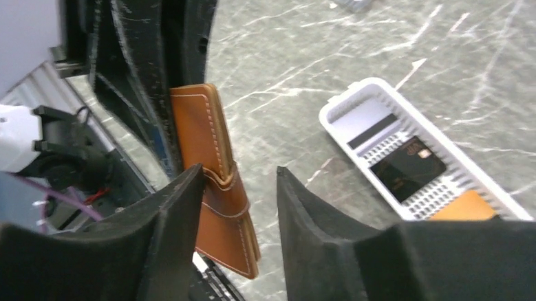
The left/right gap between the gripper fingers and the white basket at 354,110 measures 15.6 centimeters to the right.
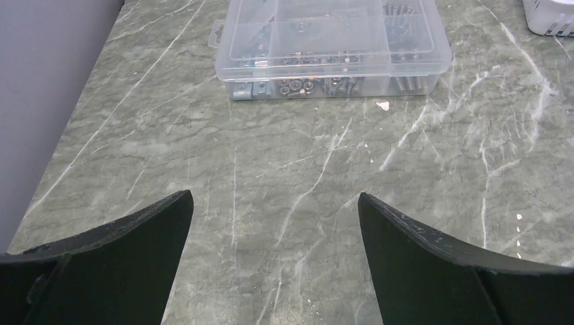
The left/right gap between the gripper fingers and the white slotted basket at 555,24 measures 26.7 centimeters to the right.
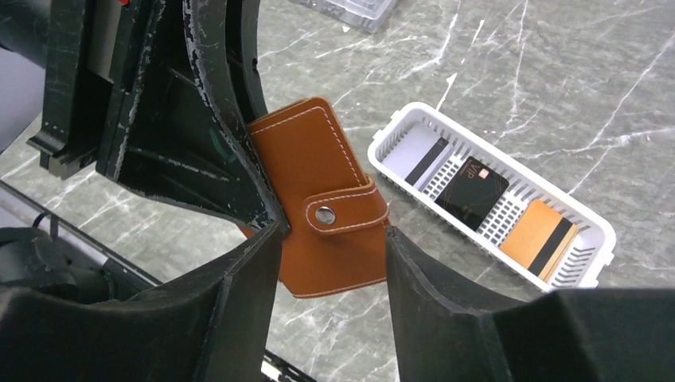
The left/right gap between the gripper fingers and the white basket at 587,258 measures 26.8 centimeters to the right.
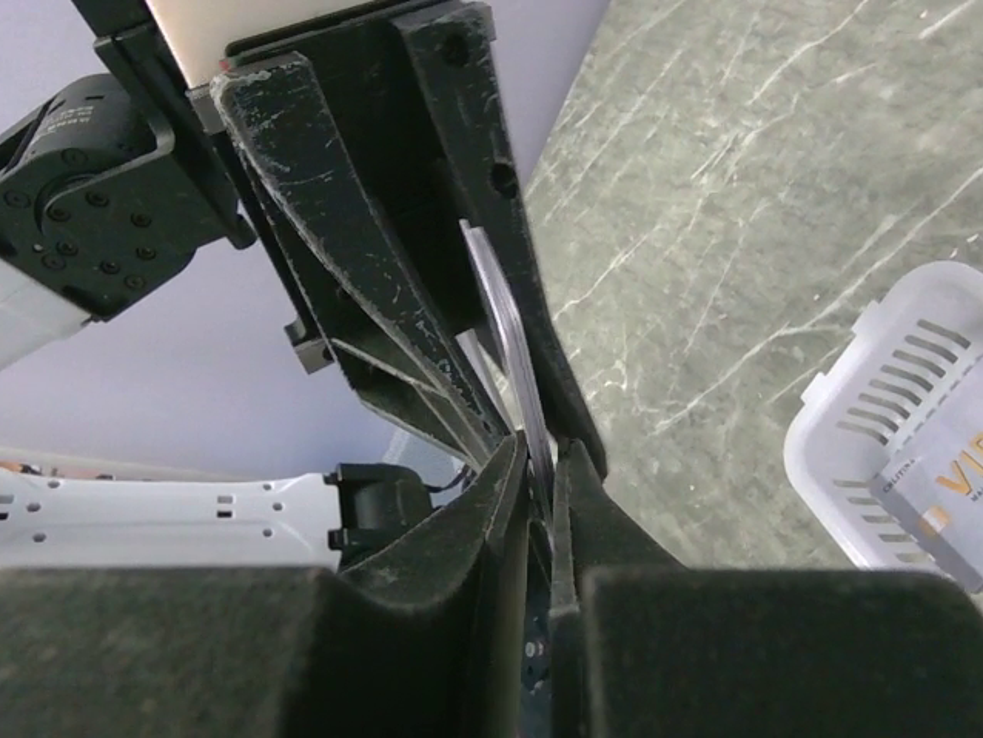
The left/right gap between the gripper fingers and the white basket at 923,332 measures 14.1 centimeters to the right.
